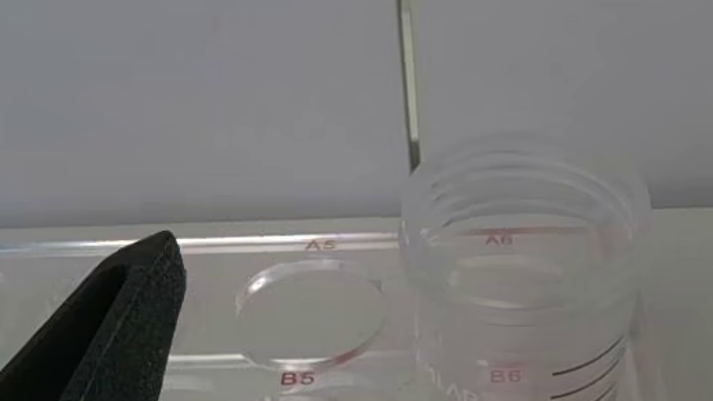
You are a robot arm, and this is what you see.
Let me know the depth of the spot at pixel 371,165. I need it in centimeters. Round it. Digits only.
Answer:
31
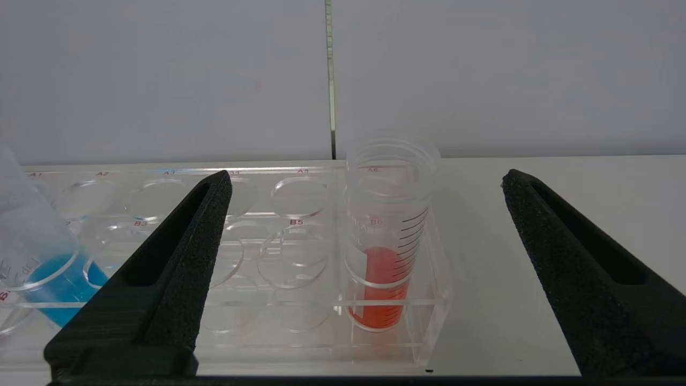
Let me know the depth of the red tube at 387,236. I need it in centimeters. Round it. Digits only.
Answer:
12
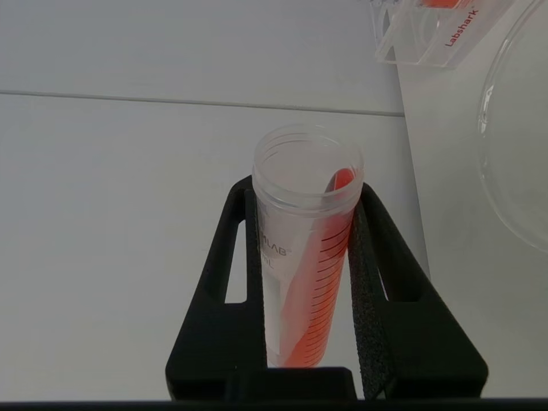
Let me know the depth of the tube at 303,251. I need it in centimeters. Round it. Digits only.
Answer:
12
